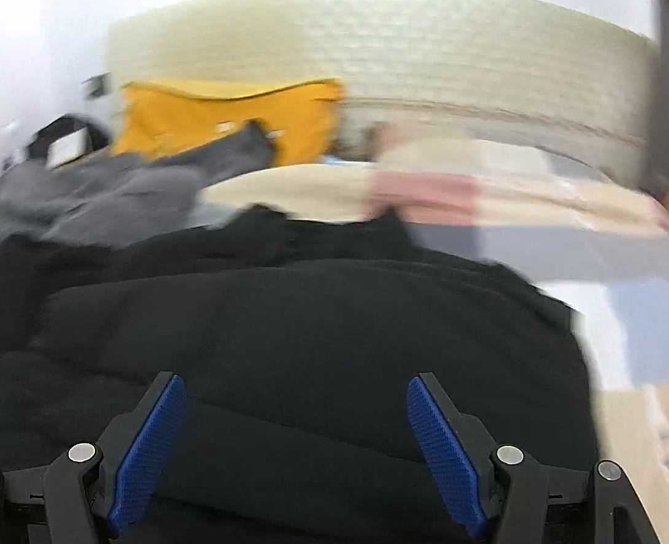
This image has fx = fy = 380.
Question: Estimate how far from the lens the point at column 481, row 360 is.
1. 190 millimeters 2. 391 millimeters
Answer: 1. 190 millimeters

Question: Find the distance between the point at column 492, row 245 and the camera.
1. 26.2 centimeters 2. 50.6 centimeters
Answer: 2. 50.6 centimeters

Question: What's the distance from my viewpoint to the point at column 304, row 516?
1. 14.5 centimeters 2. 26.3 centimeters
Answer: 1. 14.5 centimeters

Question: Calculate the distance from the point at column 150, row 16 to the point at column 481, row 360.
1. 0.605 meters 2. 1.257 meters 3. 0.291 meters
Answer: 2. 1.257 meters

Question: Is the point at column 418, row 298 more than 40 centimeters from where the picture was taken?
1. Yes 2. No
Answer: 2. No

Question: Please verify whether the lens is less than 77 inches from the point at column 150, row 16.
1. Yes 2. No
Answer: 1. Yes

